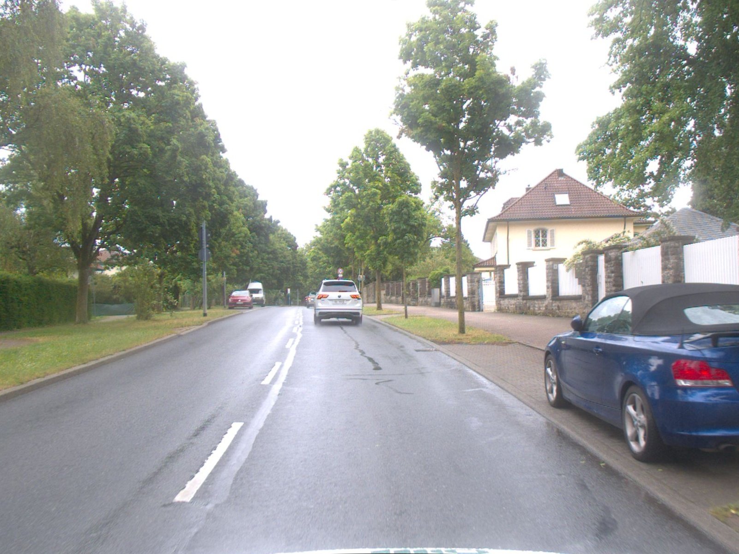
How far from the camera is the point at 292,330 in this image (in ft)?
76.1

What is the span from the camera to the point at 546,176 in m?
62.5

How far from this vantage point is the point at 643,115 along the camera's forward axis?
892 inches

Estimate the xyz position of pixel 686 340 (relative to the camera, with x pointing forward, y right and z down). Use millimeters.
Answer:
(5832, 2504, 483)

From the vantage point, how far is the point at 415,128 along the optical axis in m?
19.5

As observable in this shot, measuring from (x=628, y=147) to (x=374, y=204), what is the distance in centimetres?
1731

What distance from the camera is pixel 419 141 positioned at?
21.0 metres

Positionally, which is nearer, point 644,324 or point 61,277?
point 644,324

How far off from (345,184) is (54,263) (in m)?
15.2

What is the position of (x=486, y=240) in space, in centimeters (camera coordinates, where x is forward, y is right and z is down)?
(7532, 1190, -355)

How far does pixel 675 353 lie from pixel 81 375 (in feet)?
31.4

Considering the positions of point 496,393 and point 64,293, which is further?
point 64,293

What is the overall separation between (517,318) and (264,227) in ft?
184

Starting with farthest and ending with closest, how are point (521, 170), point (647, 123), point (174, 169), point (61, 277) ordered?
point (61, 277) → point (174, 169) → point (647, 123) → point (521, 170)

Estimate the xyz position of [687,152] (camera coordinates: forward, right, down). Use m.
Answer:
(25.72, 11.09, -4.14)

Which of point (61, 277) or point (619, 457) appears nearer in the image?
point (619, 457)

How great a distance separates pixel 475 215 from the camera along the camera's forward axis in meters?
19.6

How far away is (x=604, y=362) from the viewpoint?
7.12 m

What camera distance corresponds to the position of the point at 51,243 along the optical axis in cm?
3487

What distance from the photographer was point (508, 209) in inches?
2363

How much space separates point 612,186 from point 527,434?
19.4m

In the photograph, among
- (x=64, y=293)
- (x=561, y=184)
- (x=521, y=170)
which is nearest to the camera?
(x=521, y=170)

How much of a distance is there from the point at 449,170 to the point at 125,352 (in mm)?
9835
